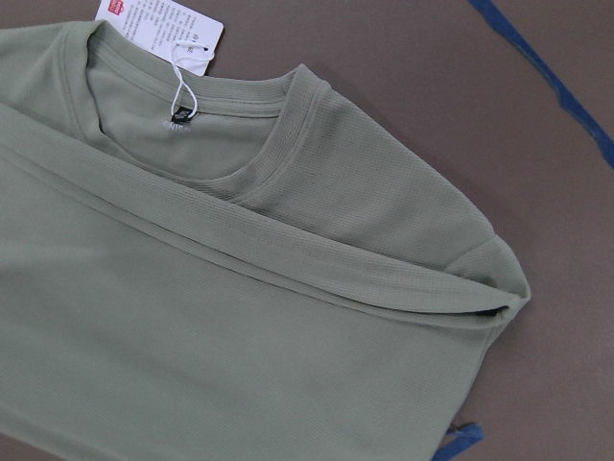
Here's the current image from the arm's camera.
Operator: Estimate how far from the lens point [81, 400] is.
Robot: 0.376 m, roughly.
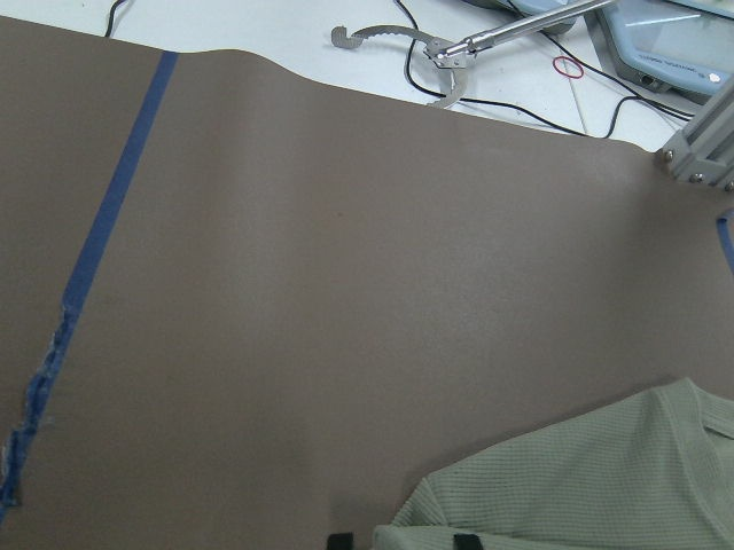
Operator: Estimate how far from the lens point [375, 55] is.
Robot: 0.584 m, roughly.
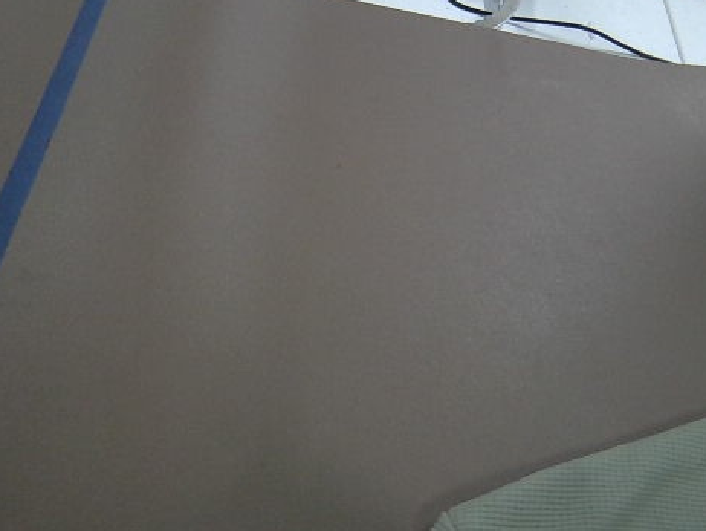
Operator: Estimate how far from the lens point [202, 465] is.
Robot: 0.229 m, roughly.
